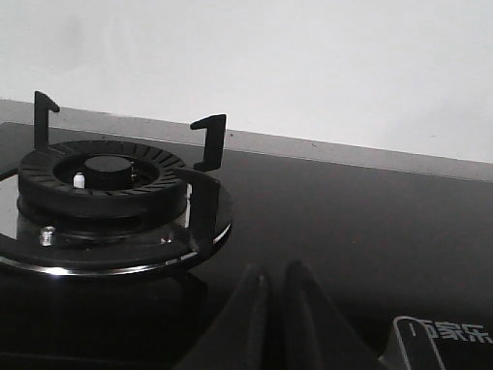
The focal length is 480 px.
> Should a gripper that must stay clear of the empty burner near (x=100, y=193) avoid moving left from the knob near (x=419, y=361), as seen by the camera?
Yes.
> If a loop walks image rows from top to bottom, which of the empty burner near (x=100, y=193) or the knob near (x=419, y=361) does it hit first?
The empty burner.
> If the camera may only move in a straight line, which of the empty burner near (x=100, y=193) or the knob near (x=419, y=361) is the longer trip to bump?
The empty burner.
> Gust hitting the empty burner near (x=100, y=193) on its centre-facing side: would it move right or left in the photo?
Left.
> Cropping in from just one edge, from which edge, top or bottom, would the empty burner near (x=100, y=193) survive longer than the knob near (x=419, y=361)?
Bottom.
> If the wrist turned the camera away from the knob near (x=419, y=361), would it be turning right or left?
Left.
